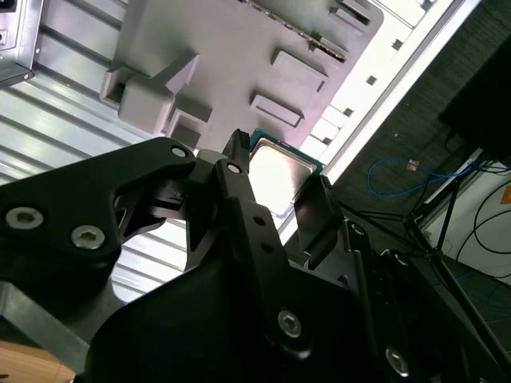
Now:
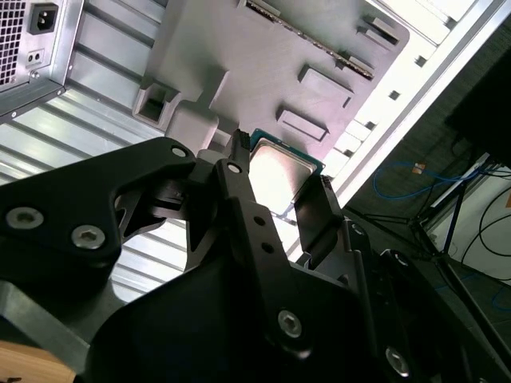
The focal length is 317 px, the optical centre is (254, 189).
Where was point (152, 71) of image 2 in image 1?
[121, 55]
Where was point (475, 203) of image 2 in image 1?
[469, 200]
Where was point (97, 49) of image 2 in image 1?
[63, 32]
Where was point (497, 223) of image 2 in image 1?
[491, 219]
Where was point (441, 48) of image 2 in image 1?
[417, 30]
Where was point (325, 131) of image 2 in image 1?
[300, 117]
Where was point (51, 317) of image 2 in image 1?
on the gripper
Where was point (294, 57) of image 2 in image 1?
[265, 39]
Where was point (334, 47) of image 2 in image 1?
[307, 28]
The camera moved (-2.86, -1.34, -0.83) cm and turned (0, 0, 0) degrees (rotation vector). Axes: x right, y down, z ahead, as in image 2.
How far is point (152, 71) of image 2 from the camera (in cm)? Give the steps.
Match in image 1: (121, 55)
Lens distortion: small
Corrected for the turn = (121, 55) rotated by (0, 0, 0) degrees = (121, 55)
Disparity in x = 121 − 152 = -31 px
Pixels from centre = 121 − 254 = -133 px
Depth = (focal length × move right − pixels from centre × move ahead) ÷ disparity = (317 × (-2.86) − (-133) × (-0.83)) ÷ (-31) = (-906.62 − 110.39) ÷ (-31) = -1017.01 ÷ (-31) = 32.8 cm
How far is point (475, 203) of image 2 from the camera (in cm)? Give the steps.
Match in image 1: (469, 200)
Lens distortion: small
Corrected for the turn = (469, 200) rotated by (0, 0, 0) degrees = (469, 200)
Disparity in x = 469 − 475 = -6 px, too small to triangulate
Estimated depth ≈ 126.5 cm
